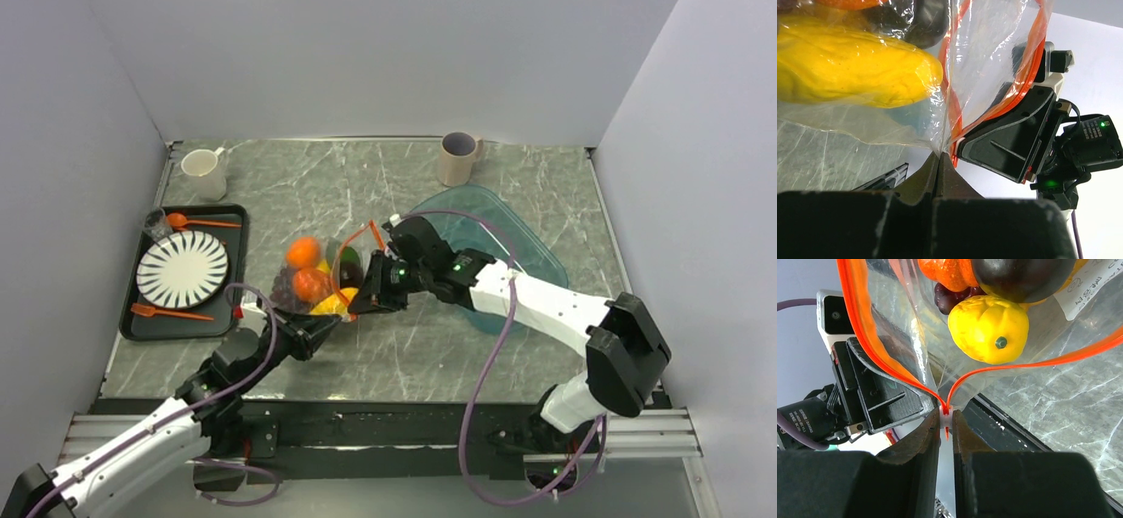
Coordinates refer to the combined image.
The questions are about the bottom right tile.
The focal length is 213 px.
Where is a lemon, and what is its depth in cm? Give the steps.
Location: (989, 328)
Edges: (977, 360), (998, 297)
Size in pixels = sqrt((998 - 977)^2 + (360 - 297)^2) = 66 px
True size: about 4.7 cm
Depth = focal length * true size / size in pixels = 213 * 4.7 / 66 = 15.2 cm
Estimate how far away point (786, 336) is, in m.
0.504
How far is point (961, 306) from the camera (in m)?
0.164
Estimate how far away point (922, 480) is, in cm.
7.2
